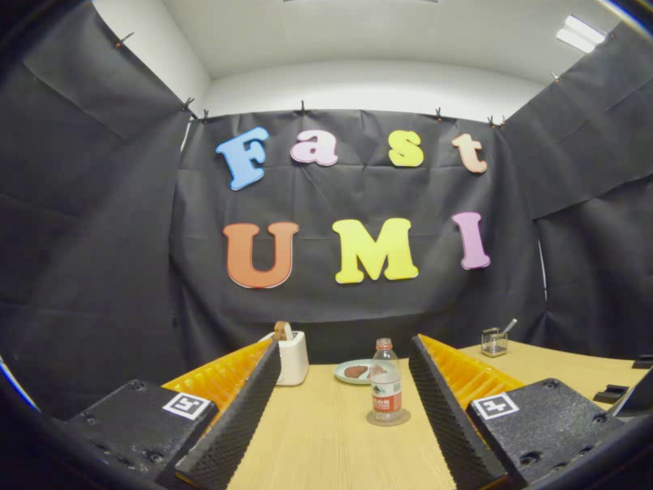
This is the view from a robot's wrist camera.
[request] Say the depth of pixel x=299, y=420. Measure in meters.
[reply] 0.466 meters
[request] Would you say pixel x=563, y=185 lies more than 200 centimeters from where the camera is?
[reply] no
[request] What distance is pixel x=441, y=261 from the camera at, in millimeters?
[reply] 1068 millimeters
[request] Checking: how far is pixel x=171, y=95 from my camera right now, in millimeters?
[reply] 1016 millimeters
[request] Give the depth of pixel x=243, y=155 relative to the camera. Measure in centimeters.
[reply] 120.1 centimeters
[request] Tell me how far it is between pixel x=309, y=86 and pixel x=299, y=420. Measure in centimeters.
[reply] 240.3 centimeters
